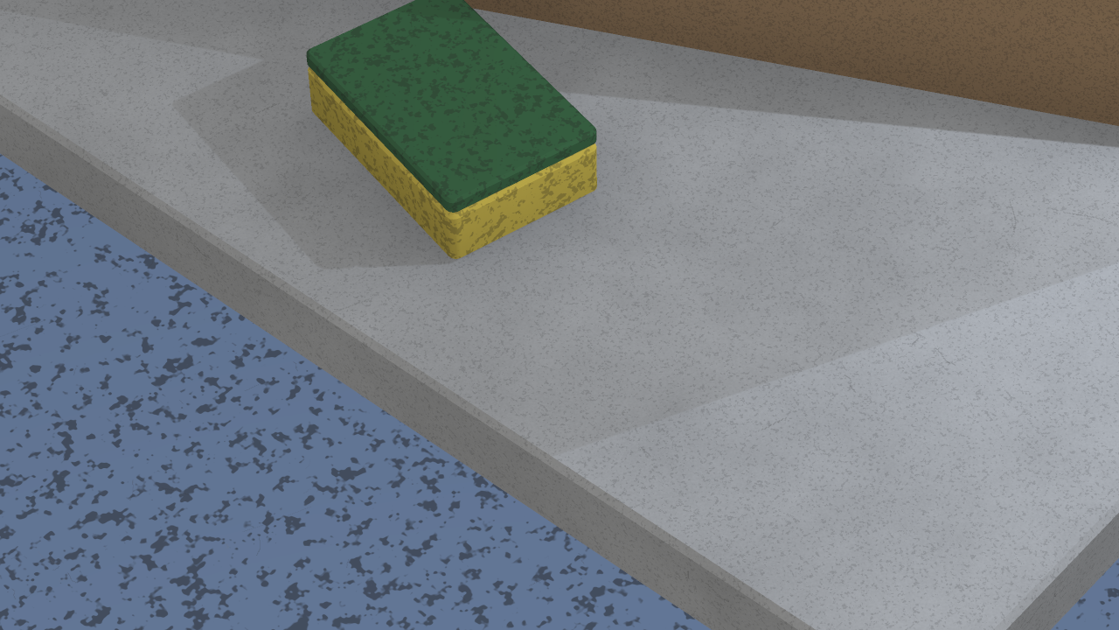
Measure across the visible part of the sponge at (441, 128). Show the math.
Real size ≈ 6.1 cm
Endpoints: (382, 185), (519, 55)
Size in pixels = √((519 − 382)² + (185 − 55)²) = 189 px
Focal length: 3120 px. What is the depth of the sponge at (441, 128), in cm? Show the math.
Depth = focal length × real size / size in pixels = 3120 × 6.1 / 189 = 100.7 cm
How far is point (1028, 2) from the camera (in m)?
0.982
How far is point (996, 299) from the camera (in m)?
0.957
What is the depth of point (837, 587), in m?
0.882
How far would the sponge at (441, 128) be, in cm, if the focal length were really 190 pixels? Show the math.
Depth = focal length × real size / size in pixels = 190 × 6.1 / 189 = 6.1 cm
